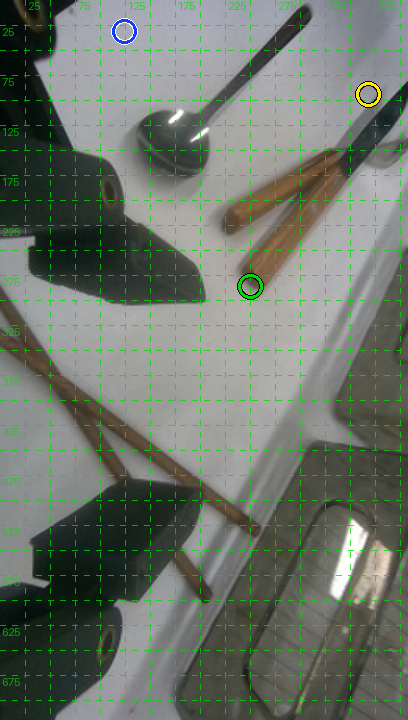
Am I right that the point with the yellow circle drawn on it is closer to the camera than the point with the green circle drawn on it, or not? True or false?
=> false
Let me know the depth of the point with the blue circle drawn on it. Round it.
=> 19 centimeters
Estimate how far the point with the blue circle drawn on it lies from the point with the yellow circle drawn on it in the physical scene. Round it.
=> 18 centimeters
